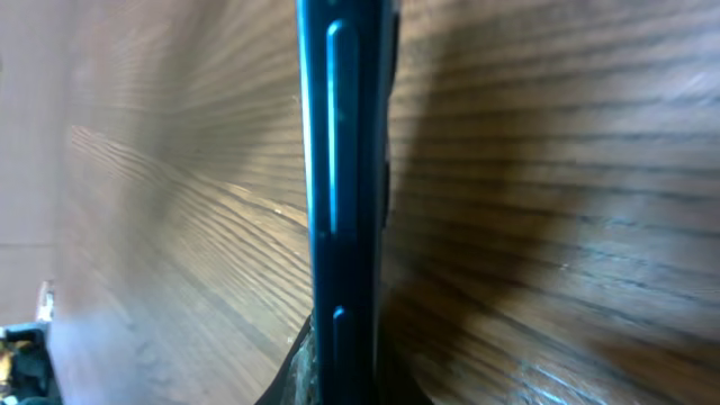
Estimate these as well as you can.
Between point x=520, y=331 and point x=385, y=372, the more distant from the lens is point x=520, y=331.
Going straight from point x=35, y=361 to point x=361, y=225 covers 3.665 m.
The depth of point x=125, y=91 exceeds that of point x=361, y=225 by 0.337 m.
